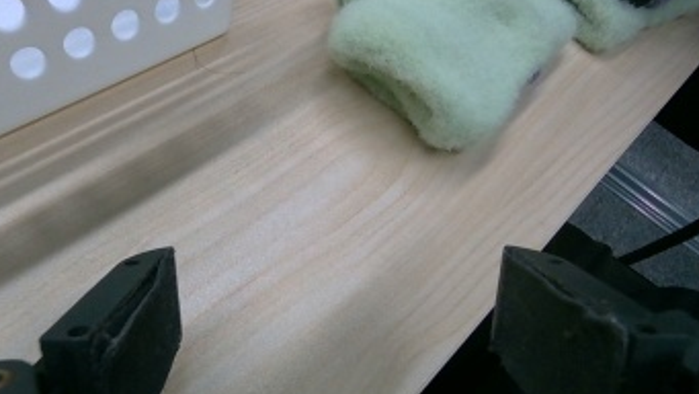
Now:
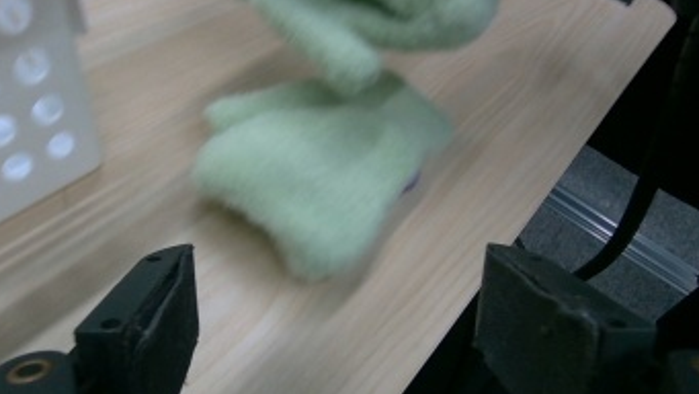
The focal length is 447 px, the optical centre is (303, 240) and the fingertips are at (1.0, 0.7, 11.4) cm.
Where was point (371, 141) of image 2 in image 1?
[506, 20]
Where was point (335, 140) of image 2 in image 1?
[472, 14]
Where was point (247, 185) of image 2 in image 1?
[396, 42]
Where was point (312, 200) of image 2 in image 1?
[457, 65]
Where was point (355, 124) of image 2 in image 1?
[493, 0]
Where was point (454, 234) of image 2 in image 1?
[574, 129]
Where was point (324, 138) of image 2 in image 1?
[463, 10]
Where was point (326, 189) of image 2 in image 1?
[469, 58]
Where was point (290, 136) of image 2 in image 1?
[430, 4]
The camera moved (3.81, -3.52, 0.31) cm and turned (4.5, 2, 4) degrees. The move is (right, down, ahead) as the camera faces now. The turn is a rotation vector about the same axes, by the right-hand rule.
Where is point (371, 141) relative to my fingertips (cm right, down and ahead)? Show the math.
Match in image 1: (506, 20)
Lens distortion: small
With the camera's turn undone = (506, 20) rotated by (-4.5, -2, -4) degrees = (467, 53)
Shift in x = 467 - 371 = 96 px
Pixels from centre = 467 - 303 = 164 px
Depth = (focal length · move right - pixels from centre · move ahead) / shift = (447 · 3.81 - 164 · 0.31) / 96 = (1703.07 - 50.84) / 96 = 1652.23 / 96 = 17.2 cm
Right of the camera = (x - centre x) · depth / focal length = (371 - 303) · 17.2 / 447 = 2.6 cm
Down from the camera = (y - centre y) · depth / focal length = (141 - 240) · 17.2 / 447 = -3.8 cm
From the fingertips = (right, down, depth) - fingertips = (2.6, -3.8, 17.2) - (1.0, 0.7, 11.4) = (1.6, -4.5, 5.8) cm
Is that point where the fingertips would close? no
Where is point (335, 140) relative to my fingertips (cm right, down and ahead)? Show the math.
Match in image 1: (472, 14)
Lens distortion: small
With the camera's turn undone = (472, 14) rotated by (-4.5, -2, -4) degrees = (435, 49)
Shift in x = 435 - 335 = 100 px
Pixels from centre = 435 - 303 = 132 px
Depth = (focal length · move right - pixels from centre · move ahead) / shift = (447 · 3.81 - 132 · 0.31) / 100 = (1703.07 - 40.92) / 100 = 1662.15 / 100 = 16.6 cm
Right of the camera = (x - centre x) · depth / focal length = (335 - 303) · 16.6 / 447 = 1.2 cm
Down from the camera = (y - centre y) · depth / focal length = (140 - 240) · 16.6 / 447 = -3.7 cm
From the fingertips = (right, down, depth) - fingertips = (1.2, -3.7, 16.6) - (1.0, 0.7, 11.4) = (0.2, -4.4, 5.2) cm
Is that point where the fingertips would close? no
